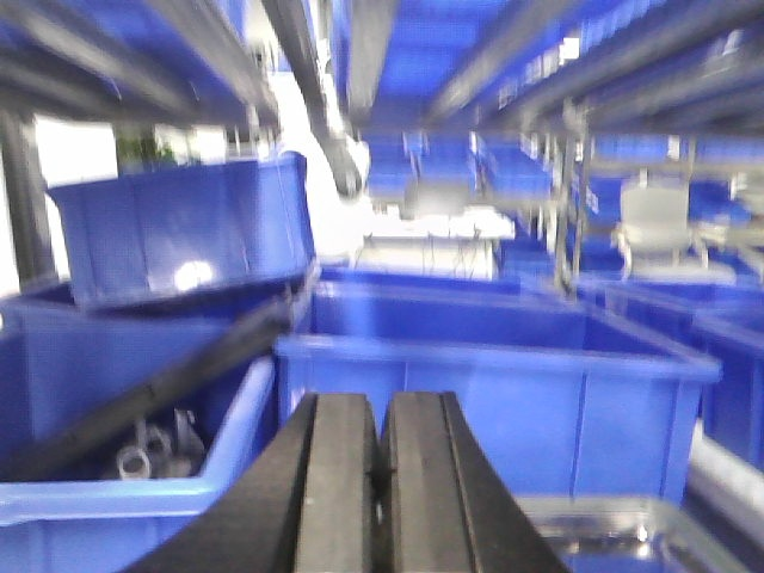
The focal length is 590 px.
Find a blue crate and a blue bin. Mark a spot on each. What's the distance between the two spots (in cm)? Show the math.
Blue crate: at (731, 334), depth ≈ 74.5 cm
Blue bin: at (579, 399), depth ≈ 63.2 cm
Gap in the image plane ≈ 23.8 cm
Depth gap = 74.5 - 63.2 = 11.3 cm
Total distance = sqrt(gap in the image plane^2 + depth gap^2) = sqrt(23.8^2 + 11.3^2) = 26.3 cm
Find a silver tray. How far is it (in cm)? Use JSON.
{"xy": [598, 534], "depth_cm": 59.8}
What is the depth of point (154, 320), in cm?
80.5
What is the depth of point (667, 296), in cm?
108.4
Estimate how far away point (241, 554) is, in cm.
7.1
